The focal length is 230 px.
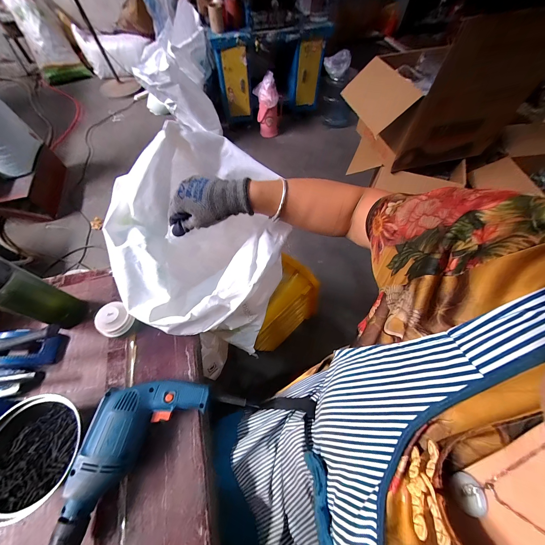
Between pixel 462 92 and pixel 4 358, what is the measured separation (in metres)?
1.603

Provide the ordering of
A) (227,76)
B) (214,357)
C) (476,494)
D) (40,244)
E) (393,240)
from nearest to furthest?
1. (476,494)
2. (393,240)
3. (214,357)
4. (40,244)
5. (227,76)

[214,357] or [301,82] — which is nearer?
[214,357]

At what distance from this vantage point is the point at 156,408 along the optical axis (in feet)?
1.280

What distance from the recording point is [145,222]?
409 mm

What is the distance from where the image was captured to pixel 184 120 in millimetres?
1937

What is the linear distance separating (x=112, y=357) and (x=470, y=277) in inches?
23.38

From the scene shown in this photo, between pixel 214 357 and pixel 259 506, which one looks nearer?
pixel 259 506

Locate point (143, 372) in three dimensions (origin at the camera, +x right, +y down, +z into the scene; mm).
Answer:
(-257, 199, 456)

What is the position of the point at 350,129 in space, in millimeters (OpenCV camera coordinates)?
(693, -1272, 2037)

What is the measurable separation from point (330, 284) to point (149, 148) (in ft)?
4.122

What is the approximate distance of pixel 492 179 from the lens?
1.364 meters

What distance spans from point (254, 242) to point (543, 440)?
379mm

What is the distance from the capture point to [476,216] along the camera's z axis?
0.194m

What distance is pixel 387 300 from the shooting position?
255mm

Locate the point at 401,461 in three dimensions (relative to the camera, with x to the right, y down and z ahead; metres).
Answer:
(0.102, 0.150, 0.182)

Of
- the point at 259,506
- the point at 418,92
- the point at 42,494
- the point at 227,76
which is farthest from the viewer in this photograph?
the point at 227,76

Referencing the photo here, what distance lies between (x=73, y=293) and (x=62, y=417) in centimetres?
26.5

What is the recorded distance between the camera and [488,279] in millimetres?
170

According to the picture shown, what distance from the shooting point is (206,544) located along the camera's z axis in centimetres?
34.0

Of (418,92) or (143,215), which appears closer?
(143,215)

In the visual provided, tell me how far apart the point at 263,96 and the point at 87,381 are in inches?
89.44

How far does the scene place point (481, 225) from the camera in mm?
190
